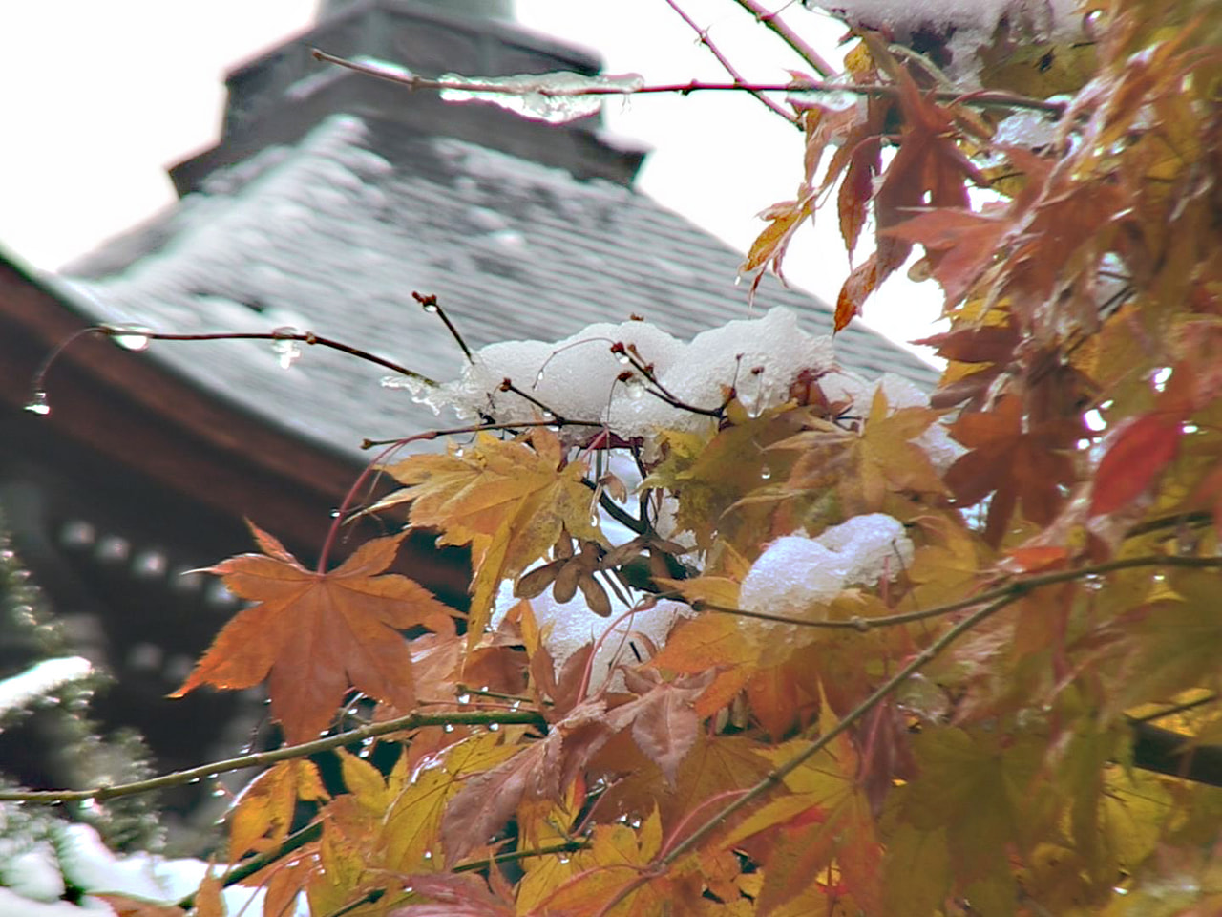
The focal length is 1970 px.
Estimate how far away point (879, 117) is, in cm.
48.2
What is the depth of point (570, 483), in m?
0.482
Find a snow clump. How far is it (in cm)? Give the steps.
Position in the image: (632, 396)
Endpoints: (415, 396), (830, 356)
Apparent size = √((830 − 415)² + (396 − 356)²) = 417 px
True size ≈ 10.6 cm
Distance = focal length × true size ÷ apparent size = 1970 × 10.6 ÷ 417 = 50.1 cm
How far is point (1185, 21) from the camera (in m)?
0.361
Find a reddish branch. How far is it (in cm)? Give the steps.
Position in the image: (698, 84)
Endpoints: (319, 53), (1064, 103)
Apparent size = √((1064 − 319)² + (103 − 53)²) = 747 px
True size ≈ 17.9 cm
Distance = focal length × true size ÷ apparent size = 1970 × 17.9 ÷ 747 = 47.2 cm
